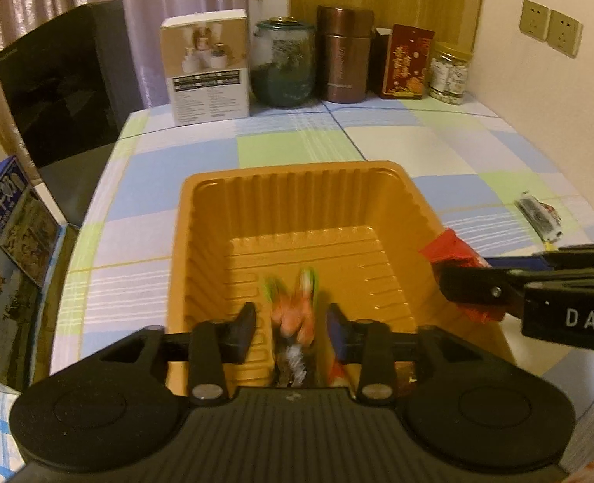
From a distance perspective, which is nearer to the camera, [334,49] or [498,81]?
[334,49]

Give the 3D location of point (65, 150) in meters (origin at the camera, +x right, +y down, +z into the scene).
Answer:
(-0.611, -0.240, 0.557)

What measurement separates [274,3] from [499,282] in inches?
28.59

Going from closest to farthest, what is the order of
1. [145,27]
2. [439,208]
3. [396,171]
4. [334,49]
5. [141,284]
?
[141,284]
[396,171]
[439,208]
[334,49]
[145,27]

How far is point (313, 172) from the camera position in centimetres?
26.3

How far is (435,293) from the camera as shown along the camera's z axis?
8.43 inches

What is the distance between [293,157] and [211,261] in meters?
0.21

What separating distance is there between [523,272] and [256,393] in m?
0.12

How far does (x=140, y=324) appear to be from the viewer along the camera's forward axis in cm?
22.1

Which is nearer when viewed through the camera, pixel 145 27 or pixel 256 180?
pixel 256 180

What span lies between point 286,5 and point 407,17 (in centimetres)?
27.8

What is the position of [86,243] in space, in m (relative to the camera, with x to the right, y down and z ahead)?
(-0.246, 0.002, 0.276)

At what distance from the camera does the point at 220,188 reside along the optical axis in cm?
25.2

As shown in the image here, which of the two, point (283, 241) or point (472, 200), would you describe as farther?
point (472, 200)

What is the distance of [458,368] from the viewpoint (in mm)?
63

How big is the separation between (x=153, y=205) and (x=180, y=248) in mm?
161

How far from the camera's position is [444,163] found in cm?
39.5

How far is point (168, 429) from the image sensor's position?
4.5cm

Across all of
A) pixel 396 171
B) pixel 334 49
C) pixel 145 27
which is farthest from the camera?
pixel 145 27

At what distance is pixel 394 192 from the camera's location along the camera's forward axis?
27.1cm

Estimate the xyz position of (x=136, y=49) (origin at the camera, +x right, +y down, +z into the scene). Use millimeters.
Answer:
(-746, -891, 980)

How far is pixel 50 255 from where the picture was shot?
58.0 cm

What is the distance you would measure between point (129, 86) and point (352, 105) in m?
0.61
